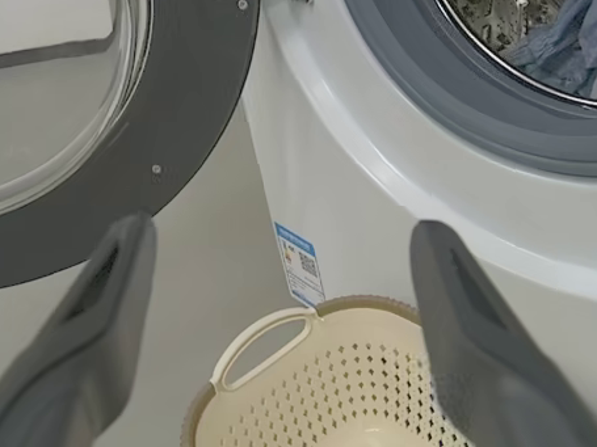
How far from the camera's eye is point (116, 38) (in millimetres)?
431

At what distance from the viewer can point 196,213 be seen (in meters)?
0.963

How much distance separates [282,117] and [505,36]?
0.216 meters

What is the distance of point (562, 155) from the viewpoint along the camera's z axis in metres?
0.398

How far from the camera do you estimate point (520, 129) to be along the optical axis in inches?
16.31

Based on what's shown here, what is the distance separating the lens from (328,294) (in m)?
0.678

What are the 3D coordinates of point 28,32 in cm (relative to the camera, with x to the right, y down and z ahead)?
(-18.1, -12.7, 40.5)

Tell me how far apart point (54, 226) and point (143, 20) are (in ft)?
0.579

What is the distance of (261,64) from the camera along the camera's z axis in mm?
554

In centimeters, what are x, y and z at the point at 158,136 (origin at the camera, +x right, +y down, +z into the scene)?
(-10.9, -6.7, 49.0)

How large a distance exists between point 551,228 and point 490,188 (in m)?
0.048

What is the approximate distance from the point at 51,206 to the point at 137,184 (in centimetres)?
6.6

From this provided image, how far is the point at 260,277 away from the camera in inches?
32.57

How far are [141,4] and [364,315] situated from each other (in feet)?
1.047

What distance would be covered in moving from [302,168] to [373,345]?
0.168 meters

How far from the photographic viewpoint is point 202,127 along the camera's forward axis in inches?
19.83

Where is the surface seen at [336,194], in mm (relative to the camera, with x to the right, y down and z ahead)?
(33, -26, 570)

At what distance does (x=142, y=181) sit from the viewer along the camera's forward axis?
0.505 m
